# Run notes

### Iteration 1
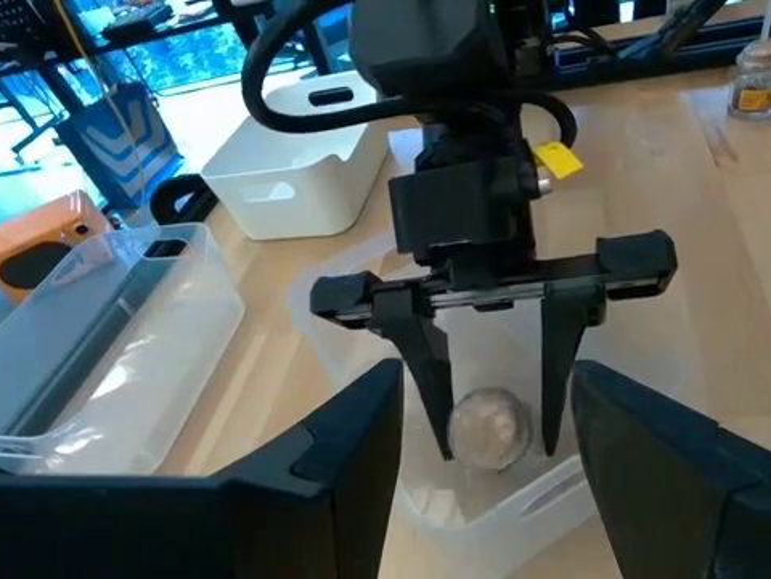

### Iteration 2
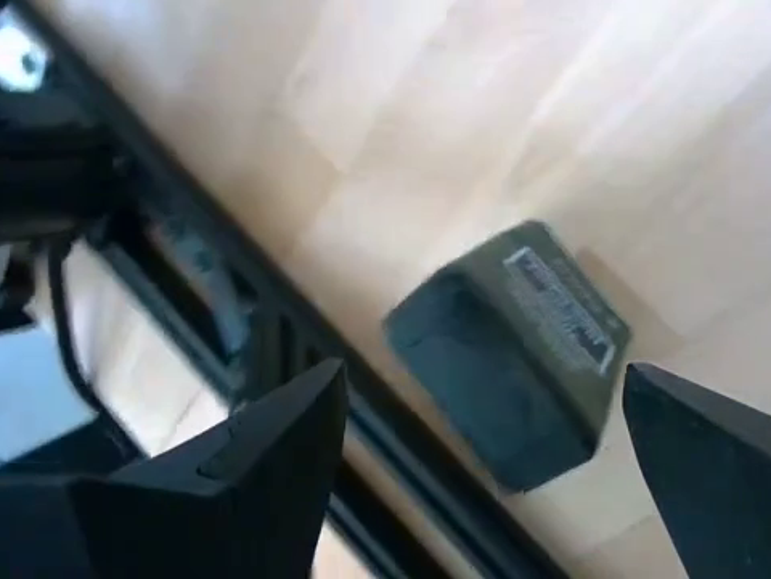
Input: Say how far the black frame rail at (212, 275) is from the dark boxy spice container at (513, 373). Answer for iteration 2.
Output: around 16.7cm
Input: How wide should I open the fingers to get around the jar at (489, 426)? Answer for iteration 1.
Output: around 3.8cm
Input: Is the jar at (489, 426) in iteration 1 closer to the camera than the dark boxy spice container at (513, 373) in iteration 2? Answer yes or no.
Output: no
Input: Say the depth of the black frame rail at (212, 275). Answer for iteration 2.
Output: around 23.7cm
